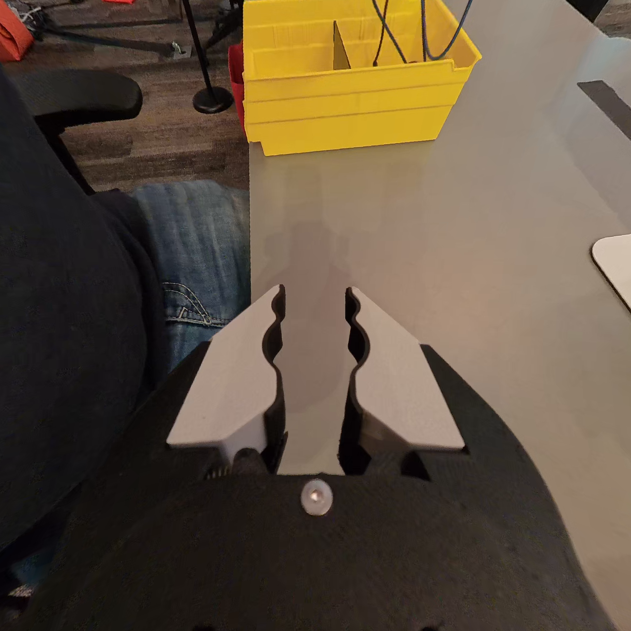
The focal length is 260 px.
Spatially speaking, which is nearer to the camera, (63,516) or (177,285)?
(63,516)

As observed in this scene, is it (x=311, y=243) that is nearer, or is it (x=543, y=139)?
(x=311, y=243)

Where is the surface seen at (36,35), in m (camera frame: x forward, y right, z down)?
(2.037, -2.146, -2.156)

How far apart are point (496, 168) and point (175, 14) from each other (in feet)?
10.40

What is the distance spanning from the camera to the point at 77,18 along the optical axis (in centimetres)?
217.5

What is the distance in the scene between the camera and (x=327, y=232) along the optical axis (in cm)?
34.1

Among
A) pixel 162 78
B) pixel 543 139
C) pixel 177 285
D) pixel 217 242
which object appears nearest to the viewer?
pixel 177 285

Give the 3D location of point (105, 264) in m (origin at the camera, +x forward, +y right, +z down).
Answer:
(0.229, -0.182, -0.044)

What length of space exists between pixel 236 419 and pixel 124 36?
10.727 ft

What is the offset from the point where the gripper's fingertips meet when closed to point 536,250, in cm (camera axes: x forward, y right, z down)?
(16.9, 26.8, -6.3)

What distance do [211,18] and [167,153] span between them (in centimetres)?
156.3

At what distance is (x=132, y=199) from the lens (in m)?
0.34

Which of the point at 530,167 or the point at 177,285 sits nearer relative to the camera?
the point at 177,285

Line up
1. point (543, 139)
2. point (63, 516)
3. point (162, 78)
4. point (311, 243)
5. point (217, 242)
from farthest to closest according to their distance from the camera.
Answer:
point (162, 78) → point (543, 139) → point (217, 242) → point (311, 243) → point (63, 516)

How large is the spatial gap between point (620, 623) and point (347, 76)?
545 millimetres

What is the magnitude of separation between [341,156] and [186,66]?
2.28 meters

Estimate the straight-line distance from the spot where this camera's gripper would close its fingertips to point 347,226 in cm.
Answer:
22.0

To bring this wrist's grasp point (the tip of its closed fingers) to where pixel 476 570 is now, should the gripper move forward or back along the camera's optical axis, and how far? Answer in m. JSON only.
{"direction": "back", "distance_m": 0.111}

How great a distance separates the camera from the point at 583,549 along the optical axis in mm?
205

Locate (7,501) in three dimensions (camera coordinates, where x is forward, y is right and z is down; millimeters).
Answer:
(145, -169, 102)

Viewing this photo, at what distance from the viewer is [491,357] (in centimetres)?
26.9

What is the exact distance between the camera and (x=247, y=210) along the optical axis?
40.2 centimetres

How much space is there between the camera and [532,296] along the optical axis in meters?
0.30

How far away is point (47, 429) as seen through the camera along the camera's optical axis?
16.3 cm

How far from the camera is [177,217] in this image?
1.125 feet

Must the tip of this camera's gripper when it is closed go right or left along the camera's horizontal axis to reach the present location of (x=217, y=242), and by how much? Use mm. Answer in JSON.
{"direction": "left", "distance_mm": 133}

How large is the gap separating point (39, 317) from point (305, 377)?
7.87 inches
